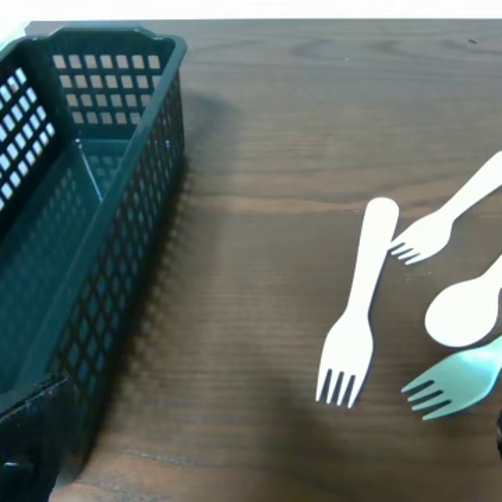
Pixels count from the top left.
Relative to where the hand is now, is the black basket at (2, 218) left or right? Hmm, left.
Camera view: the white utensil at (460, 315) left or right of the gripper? I'd say right.
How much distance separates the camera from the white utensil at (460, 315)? 0.256 meters from the camera.
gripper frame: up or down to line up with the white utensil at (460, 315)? Move the gripper down.
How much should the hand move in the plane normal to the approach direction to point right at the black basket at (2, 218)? Go 0.187 meters left and 0.033 meters down.
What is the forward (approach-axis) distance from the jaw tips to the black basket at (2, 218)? Roughly 0.204 meters ahead of the tips.
